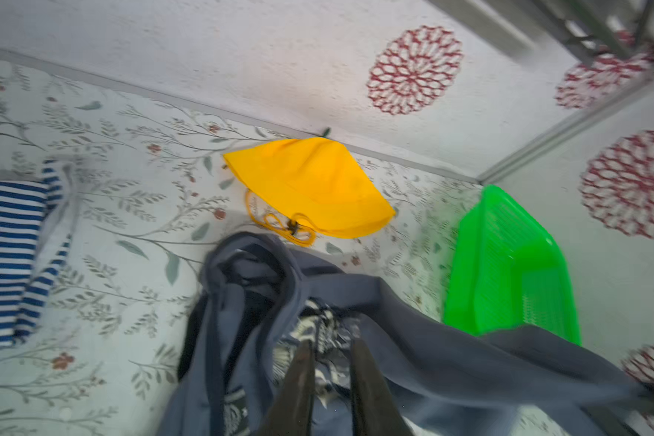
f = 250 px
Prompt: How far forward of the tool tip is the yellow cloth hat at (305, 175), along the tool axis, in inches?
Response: around 13in

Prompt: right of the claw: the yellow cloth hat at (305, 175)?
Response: no

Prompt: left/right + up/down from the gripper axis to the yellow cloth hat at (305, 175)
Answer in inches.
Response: 2in to the left and 2in down

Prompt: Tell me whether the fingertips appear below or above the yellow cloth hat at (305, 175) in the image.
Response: below

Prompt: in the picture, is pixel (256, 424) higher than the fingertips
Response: no

